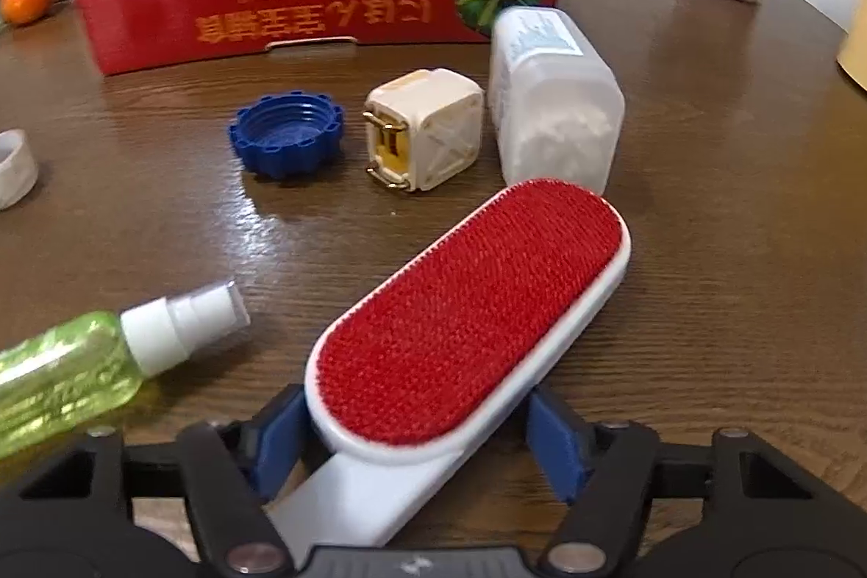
Trimming the image from the bottom edge upward, which of the green spray bottle at (43, 385) or the cream charger stays visible longer? -> the cream charger
Would the claim 'the green spray bottle at (43, 385) sits to the left of the cream charger from the camera's view' be accurate? -> yes
Which side of the blue cap at (285, 134) is the green spray bottle at (43, 385) on, right or left? -> left
If someone pokes the right side of the blue cap at (285, 134) from the camera's perspective, does it slide closer or farther with respect to the cream charger? -> farther
In a re-render with exponential distance fog, which would show weaker contrast, the cream charger or the green spray bottle at (43, 385)? -> the cream charger
A scanner reads this picture one horizontal line at a time, beginning with the bottom line. Which of the blue cap at (285, 134) or the green spray bottle at (43, 385) does it reach first? -> the green spray bottle
